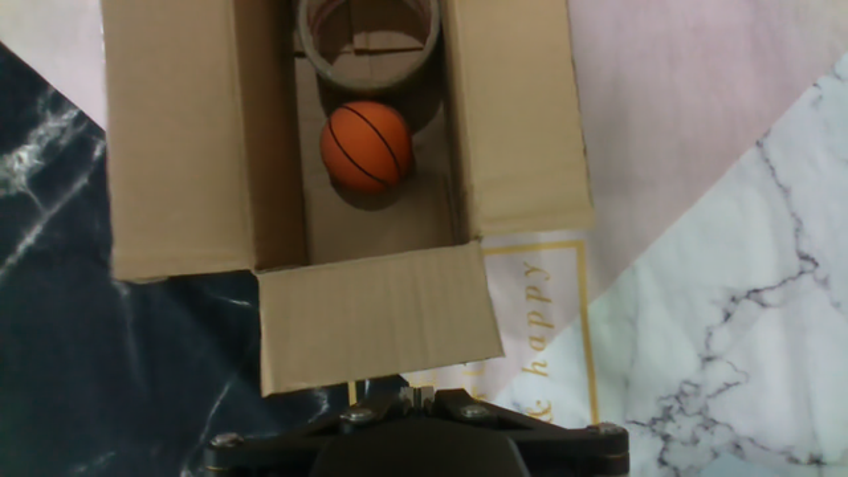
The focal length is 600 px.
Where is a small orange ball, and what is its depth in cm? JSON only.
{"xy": [366, 139], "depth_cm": 36.6}
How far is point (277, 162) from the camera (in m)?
0.34
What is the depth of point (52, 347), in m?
0.41
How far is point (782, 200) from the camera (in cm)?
42.7
